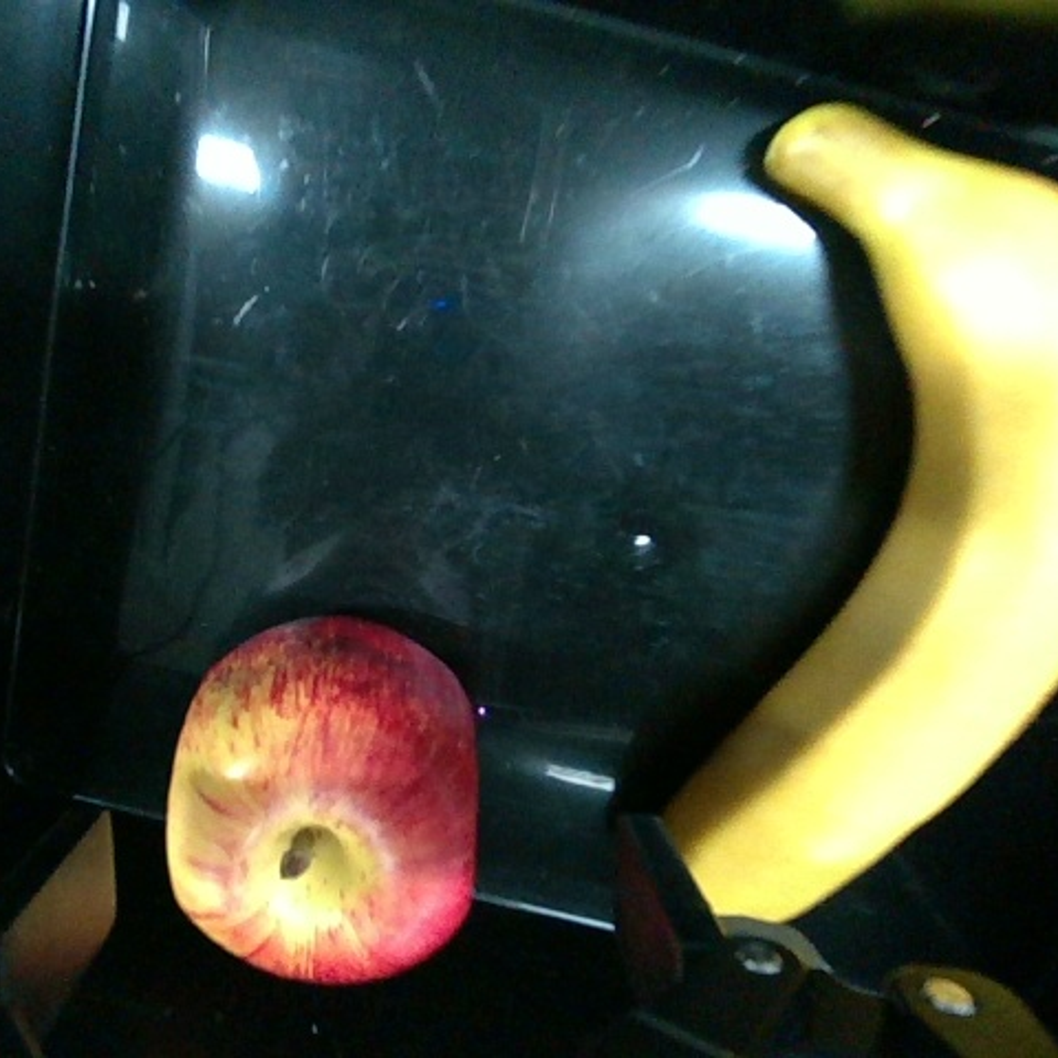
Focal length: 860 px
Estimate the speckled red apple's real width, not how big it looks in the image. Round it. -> Roughly 0.06 m.
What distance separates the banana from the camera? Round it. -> Roughly 0.17 m.
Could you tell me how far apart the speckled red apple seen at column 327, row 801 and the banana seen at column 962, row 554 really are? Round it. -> Roughly 0.14 m.
